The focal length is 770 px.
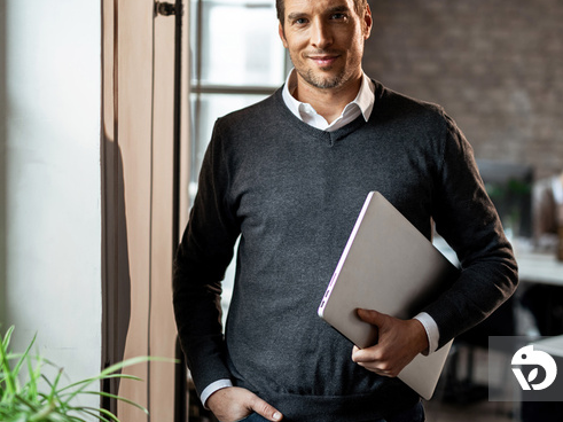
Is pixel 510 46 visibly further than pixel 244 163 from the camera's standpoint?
Yes

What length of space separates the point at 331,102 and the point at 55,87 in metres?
0.51

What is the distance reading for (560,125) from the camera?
19.4 feet

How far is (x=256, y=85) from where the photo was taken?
2677mm

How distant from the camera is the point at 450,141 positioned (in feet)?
4.76

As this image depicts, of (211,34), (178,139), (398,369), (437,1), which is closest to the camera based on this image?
(398,369)

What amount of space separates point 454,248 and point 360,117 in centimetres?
32

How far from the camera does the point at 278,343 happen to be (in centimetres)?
143

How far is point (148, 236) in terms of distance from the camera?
1.92 m

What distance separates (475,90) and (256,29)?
3427 mm

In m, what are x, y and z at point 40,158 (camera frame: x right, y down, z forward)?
(-0.44, -0.09, 1.41)

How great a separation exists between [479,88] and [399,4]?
0.89m

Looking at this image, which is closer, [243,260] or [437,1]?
[243,260]

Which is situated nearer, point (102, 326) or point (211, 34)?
point (102, 326)

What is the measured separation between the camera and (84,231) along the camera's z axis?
143 cm

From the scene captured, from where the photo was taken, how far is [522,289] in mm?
4981

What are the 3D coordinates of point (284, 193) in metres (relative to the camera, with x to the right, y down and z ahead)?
(0.01, -0.03, 1.43)

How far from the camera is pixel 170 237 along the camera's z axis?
2283 millimetres

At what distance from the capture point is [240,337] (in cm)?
151

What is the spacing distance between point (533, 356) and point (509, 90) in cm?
379

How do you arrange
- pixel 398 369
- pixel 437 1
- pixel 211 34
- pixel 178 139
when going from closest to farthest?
pixel 398 369
pixel 178 139
pixel 211 34
pixel 437 1

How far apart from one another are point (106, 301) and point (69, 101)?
376 millimetres

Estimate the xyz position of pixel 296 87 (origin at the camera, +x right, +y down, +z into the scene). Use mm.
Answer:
(30, -249, 1556)
